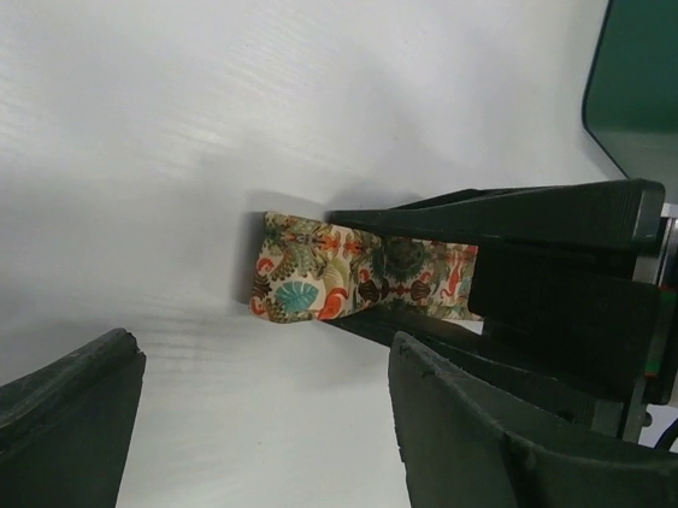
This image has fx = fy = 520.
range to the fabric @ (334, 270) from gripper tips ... 62 mm
